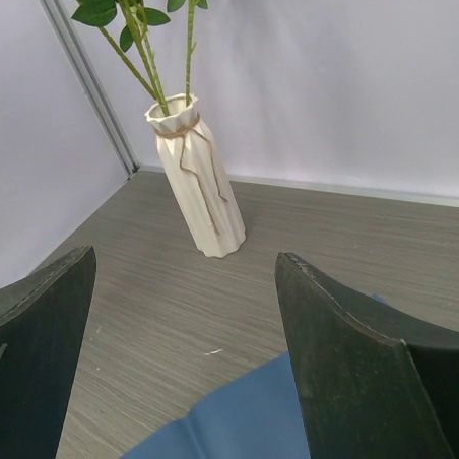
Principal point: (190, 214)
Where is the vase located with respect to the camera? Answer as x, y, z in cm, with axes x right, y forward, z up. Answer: (-0.4, 50.1, 8.2)
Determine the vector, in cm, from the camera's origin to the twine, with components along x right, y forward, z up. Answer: (-0.6, 49.2, 10.5)
